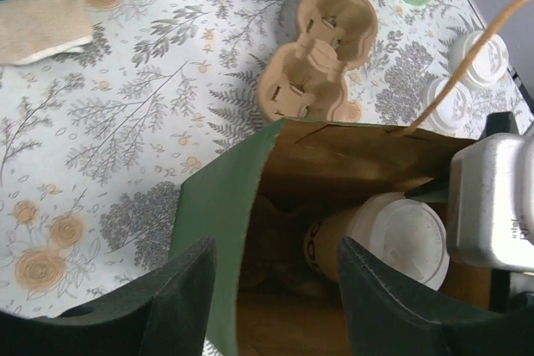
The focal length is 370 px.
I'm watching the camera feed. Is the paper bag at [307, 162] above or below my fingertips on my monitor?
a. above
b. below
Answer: a. above
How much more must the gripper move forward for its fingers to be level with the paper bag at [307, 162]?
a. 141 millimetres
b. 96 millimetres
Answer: b. 96 millimetres
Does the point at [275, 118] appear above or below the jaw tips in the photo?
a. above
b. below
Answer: a. above
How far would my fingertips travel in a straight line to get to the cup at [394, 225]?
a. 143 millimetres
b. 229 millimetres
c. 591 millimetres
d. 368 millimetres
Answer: a. 143 millimetres
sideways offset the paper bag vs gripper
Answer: Right: 19 millimetres.
